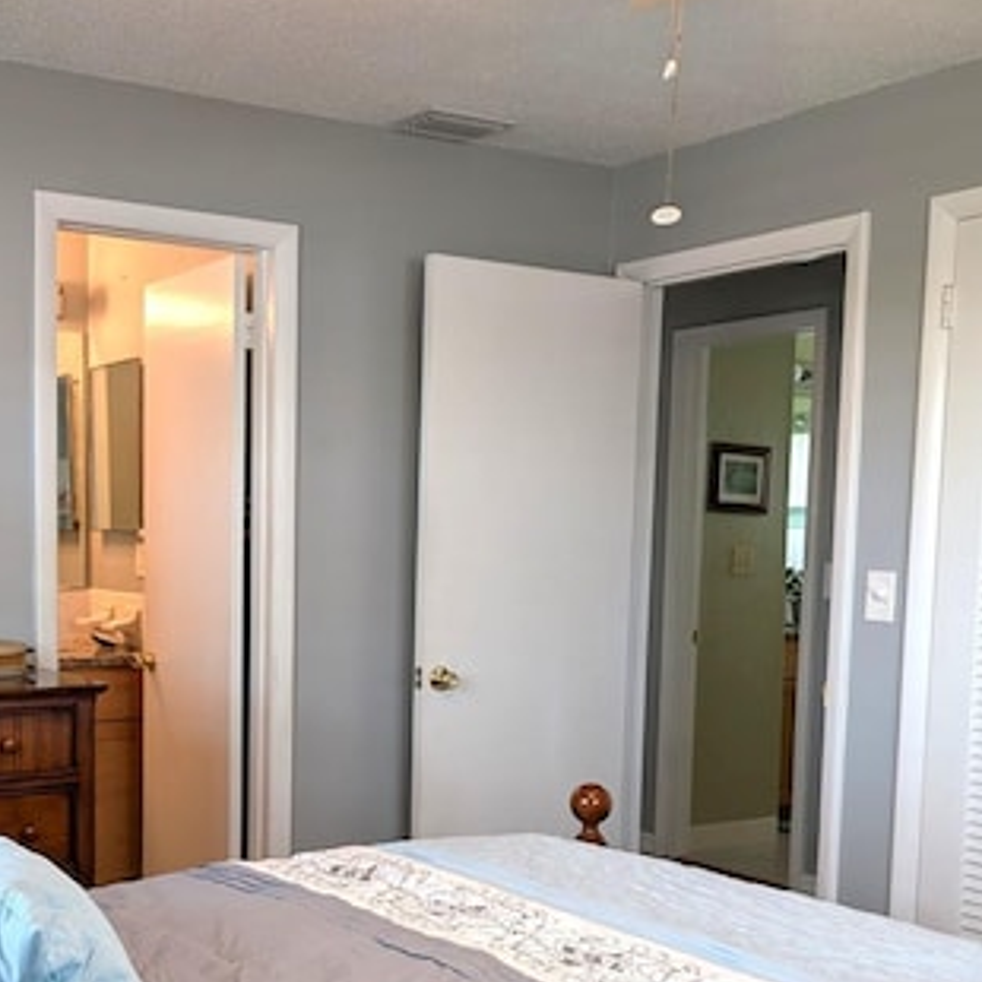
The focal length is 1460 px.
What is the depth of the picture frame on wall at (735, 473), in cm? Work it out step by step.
Edge pixels: (739, 443), (739, 514)
Real span ~ 29.5 cm
Apparent span = 514 - 443 = 71 px
Distance = focal length * real span / apparent span = 1460 * 29.5 / 71 = 606.6 cm
